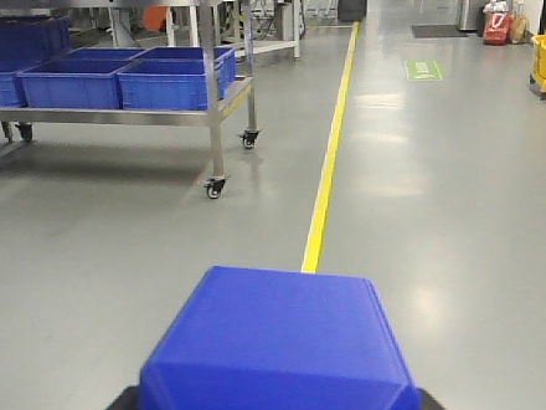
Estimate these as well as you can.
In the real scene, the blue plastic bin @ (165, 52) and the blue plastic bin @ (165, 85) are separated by 0.54 metres, point to point.
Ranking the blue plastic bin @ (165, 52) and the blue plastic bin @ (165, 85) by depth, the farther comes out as the blue plastic bin @ (165, 52).
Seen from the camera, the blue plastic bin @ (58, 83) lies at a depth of 2.77 metres.
